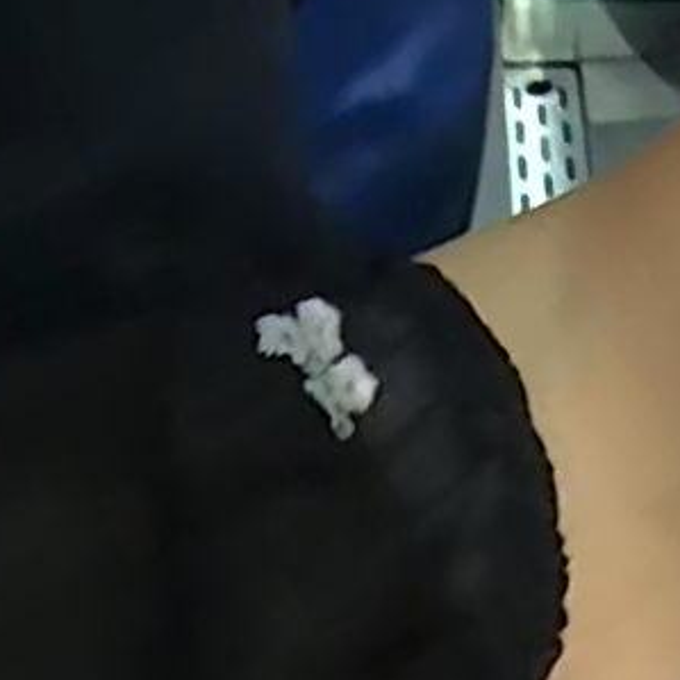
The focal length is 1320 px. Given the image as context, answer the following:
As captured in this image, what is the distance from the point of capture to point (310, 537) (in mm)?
129

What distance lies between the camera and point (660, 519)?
0.142 meters

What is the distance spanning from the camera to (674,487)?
0.142 m

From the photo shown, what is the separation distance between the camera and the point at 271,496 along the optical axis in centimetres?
12.8

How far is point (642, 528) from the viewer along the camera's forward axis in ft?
0.466

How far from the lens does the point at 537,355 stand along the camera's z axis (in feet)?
0.491

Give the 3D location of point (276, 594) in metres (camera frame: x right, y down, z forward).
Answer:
(-0.006, 0.024, 0.127)

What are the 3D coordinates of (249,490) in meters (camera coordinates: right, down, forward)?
(-0.009, 0.014, 0.126)

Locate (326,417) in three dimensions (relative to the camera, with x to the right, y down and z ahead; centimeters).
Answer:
(-0.1, 0.8, 13.2)

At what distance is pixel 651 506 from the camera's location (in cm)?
14.2

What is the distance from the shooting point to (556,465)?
5.71 inches

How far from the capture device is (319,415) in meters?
0.132
